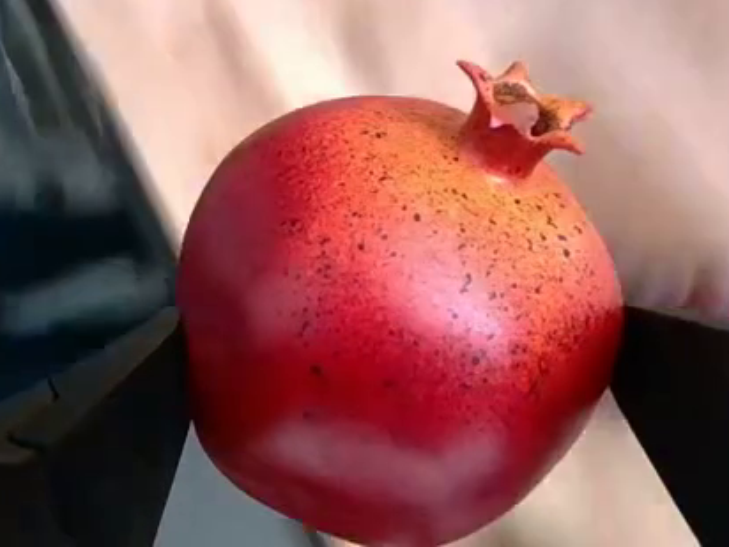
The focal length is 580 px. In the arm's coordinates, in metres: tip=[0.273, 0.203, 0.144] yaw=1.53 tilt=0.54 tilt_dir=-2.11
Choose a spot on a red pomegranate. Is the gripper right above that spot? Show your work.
Red pomegranate: at (400, 317)
Spot straight below the gripper: (395, 327)
Error right in the picture: about 0.012 m
Error up in the picture: about 0.010 m
Picture right, in the arm's axes = (cos(yaw), sin(yaw)) = (cos(1.53), sin(1.53)) = (0.041, 0.999)
Picture up, in the arm's axes = (-sin(yaw), cos(yaw)) = (-0.999, 0.041)
Move = error right * picture right + error up * picture up = 0.012 * (0.041, 0.999) + 0.010 * (-0.999, 0.041) = (-0.009, 0.012) m
Goal = tip + move = (0.273, 0.203) + (-0.009, 0.012) = (0.264, 0.215) m
Distance to move = sqrt((-0.009)^2 + 0.012^2) = 0.015 m
Lined up (within 0.02 m)? 0.015 < 0.02, so yes
